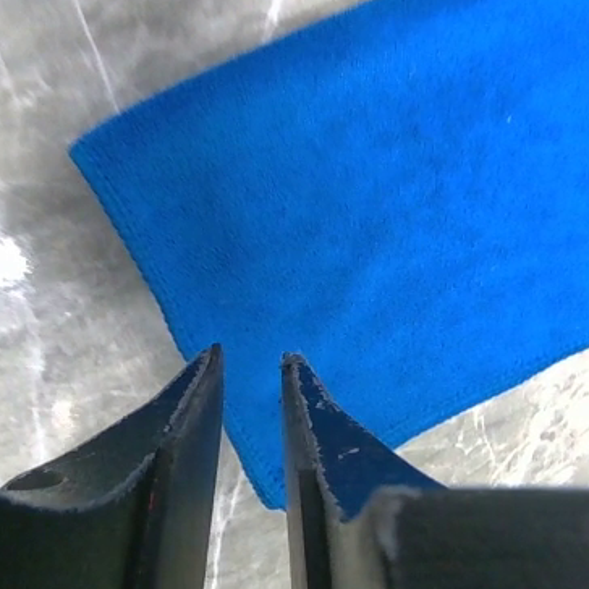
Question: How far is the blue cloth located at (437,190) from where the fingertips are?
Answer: ~3.6 in

